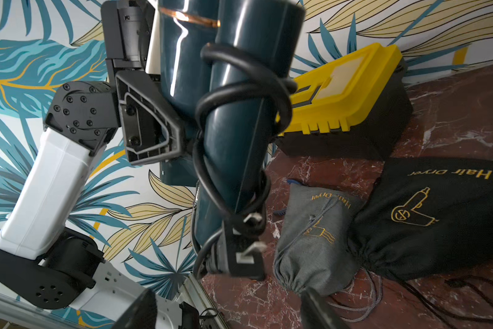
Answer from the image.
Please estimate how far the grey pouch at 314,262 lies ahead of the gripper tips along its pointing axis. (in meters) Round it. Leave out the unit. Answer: 0.20
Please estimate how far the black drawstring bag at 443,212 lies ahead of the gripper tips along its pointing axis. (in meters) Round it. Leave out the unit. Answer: 0.17
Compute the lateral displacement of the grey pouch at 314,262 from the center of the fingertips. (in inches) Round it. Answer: right 6
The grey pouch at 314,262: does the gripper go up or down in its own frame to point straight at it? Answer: down
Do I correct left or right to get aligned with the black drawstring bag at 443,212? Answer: right
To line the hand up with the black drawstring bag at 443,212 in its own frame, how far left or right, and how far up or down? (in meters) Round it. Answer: right 0.29, then down 0.07
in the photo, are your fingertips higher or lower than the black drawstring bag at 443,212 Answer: lower
